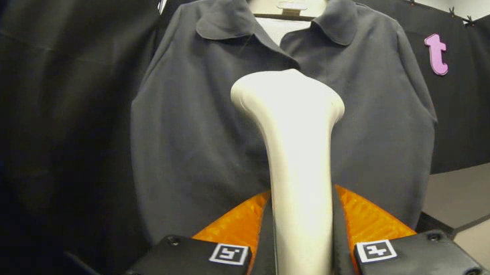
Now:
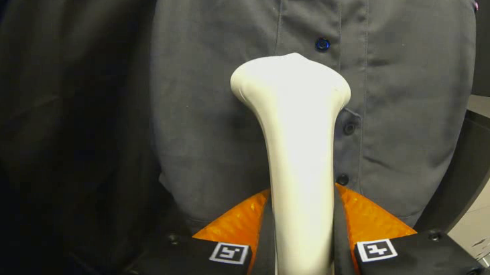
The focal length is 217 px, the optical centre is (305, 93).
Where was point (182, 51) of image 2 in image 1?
[158, 197]
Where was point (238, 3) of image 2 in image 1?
[198, 157]
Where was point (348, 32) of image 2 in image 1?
hidden
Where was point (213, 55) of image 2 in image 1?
[184, 203]
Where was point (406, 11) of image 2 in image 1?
[361, 150]
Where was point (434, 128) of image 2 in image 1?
hidden
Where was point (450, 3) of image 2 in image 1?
[410, 125]
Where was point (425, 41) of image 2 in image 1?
[379, 175]
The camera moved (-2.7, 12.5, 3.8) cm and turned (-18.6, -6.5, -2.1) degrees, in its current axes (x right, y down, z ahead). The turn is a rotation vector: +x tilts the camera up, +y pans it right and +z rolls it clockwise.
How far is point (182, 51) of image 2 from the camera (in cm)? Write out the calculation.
Match in image 1: (158, 197)
Lens distortion: too large to triangulate
Estimated depth ≈ 20.7 cm
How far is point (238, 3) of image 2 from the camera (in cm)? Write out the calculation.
Match in image 1: (198, 157)
Lens distortion: too large to triangulate
Estimated depth ≈ 22.0 cm
